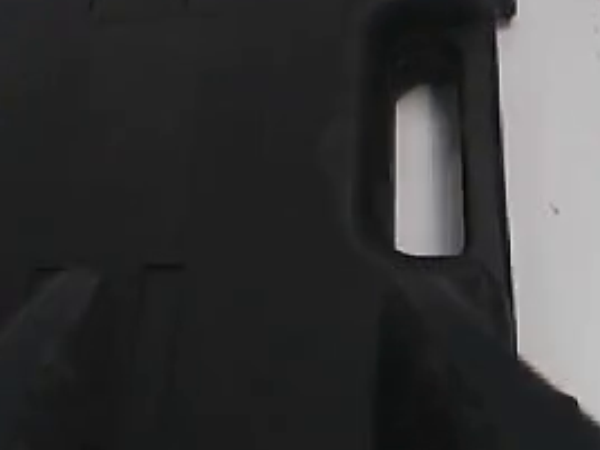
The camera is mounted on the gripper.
What's nearer the camera in this picture, the spot at (522, 110) or the spot at (417, 446)? Use a full sentence.
=> Between the spot at (522, 110) and the spot at (417, 446), the one that comes first in depth is the spot at (417, 446).
Along the viewing direction, how far away is the spot at (415, 298)? Give it in m. Use a full sentence.
=> Relative to the camera, the spot at (415, 298) sits at a depth of 0.111 m.
Find the depth of the spot at (354, 153). Give it in m. Use a full sentence.
=> In camera coordinates, the spot at (354, 153) has a depth of 0.369 m.
How far back from the lens is the spot at (30, 175)? Give it in m. Use a full sentence.
=> Seen from the camera, the spot at (30, 175) lies at a depth of 0.383 m.
Taking depth into account, what's the distance between the spot at (242, 104) and the spot at (298, 113)? Give it in m. Use a full sentence.
=> The distance separating the spot at (242, 104) and the spot at (298, 113) is roughly 0.021 m.
